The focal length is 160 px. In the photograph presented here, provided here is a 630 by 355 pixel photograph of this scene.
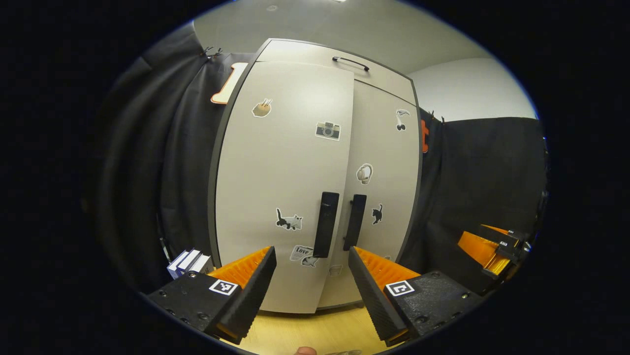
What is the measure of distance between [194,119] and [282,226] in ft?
2.08

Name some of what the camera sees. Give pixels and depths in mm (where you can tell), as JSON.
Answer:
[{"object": "light wooden table", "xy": [315, 330]}, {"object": "pale grey cabinet", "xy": [296, 162], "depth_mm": 260}]

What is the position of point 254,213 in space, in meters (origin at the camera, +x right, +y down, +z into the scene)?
(-0.103, 0.067, 0.255)

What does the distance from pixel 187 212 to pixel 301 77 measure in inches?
27.74

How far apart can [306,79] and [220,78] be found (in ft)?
1.89

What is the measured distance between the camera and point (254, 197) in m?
0.26

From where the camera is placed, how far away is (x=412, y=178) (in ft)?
1.11

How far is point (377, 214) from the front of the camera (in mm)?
324

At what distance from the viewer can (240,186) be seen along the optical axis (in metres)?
0.25

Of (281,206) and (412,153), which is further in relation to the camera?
(412,153)

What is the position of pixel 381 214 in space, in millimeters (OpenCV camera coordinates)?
(153, 90, 326)

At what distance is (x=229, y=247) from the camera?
251 millimetres

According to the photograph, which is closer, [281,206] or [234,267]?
[234,267]

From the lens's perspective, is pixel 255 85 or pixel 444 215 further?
pixel 444 215

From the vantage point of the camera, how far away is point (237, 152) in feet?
0.83

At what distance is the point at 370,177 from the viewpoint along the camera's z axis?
0.32 metres

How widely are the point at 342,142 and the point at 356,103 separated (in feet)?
0.45

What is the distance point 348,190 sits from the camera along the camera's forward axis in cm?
31.0
